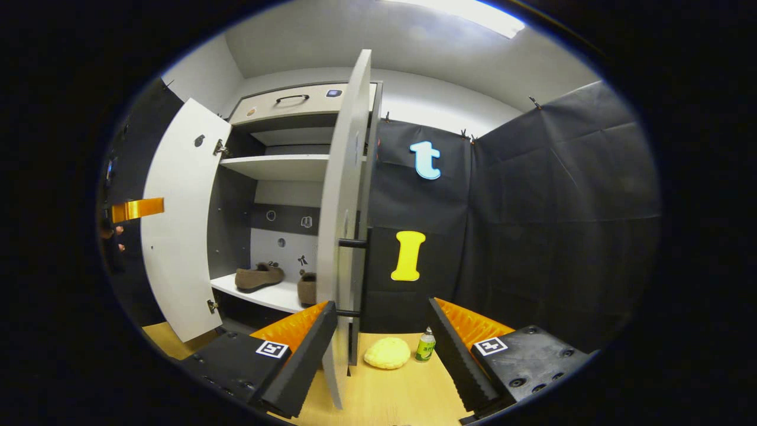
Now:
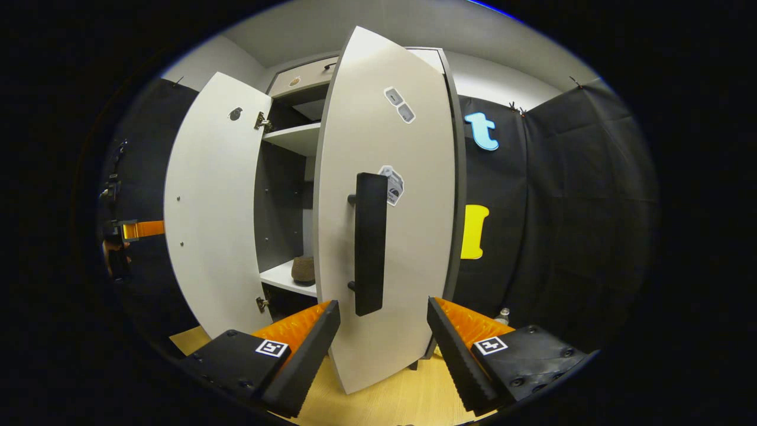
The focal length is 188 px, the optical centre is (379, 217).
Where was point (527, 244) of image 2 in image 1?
[466, 267]
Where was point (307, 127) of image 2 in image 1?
[253, 158]
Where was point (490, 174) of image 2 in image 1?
[428, 201]
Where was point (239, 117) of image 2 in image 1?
[201, 144]
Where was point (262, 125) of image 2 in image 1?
[220, 152]
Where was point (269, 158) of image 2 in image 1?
[223, 181]
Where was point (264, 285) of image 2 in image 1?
[214, 290]
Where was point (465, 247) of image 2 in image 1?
[399, 269]
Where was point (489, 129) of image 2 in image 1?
[434, 158]
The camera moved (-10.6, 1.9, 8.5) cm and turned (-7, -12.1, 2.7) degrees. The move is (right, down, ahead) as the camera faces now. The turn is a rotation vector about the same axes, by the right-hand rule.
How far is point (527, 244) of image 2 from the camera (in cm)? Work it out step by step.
In image 1: (466, 267)
Lens distortion: too large to triangulate
Depth ≈ 79.2 cm
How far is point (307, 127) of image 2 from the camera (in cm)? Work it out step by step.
In image 1: (253, 158)
Lens distortion: too large to triangulate
Depth ≈ 40.1 cm
